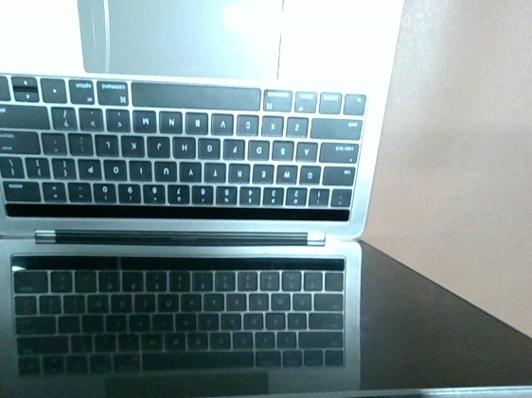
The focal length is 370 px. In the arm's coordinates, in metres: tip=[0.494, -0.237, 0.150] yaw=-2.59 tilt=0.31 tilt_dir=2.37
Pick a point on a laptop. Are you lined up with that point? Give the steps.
Laptop: at (175, 147)
Spot straight below the gripper: (216, 280)
Offset right in the image ≈ -0.026 m
Offset up in the image ≈ 0.070 m
Image right, in the arm's axes = (cos(yaw), sin(yaw)) = (cos(-2.59), sin(-2.59)) = (-0.852, -0.524)
Image up, in the arm's axes = (-sin(yaw), cos(yaw)) = (0.524, -0.852)
Move = offset right · image right + offset up · image up = -0.026 · (-0.852, -0.524) + 0.070 · (0.524, -0.852) = (0.059, -0.046) m
New position = tip + move = (0.494, -0.237) + (0.059, -0.046) = (0.553, -0.283) m
Length of the move = √(0.059² + (-0.046)²) = 0.075 m
Lined up (within 0.02 m)? 0.075 ≥ 0.02, so no
